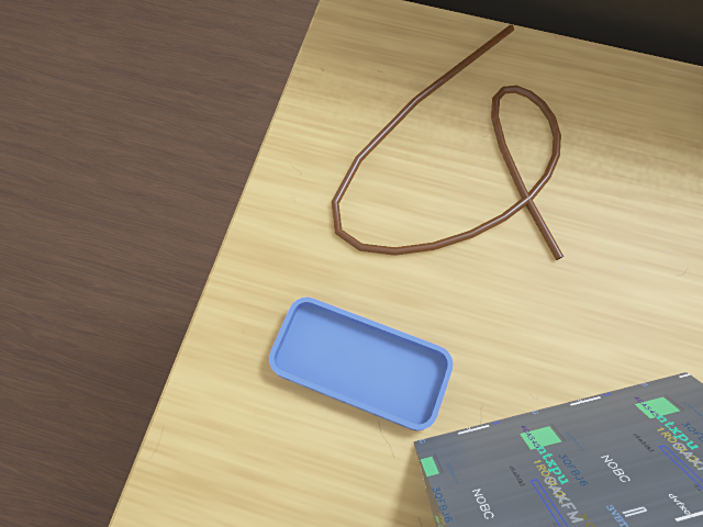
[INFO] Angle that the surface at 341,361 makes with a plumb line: 90°
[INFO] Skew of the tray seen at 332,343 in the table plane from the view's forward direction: 67°
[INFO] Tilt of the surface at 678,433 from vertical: 39°
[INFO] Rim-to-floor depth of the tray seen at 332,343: 0.8 cm
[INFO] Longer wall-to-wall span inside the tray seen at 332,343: 8.5 cm
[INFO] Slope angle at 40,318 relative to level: 0°
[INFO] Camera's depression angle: 71°
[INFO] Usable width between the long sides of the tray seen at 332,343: 3.9 cm
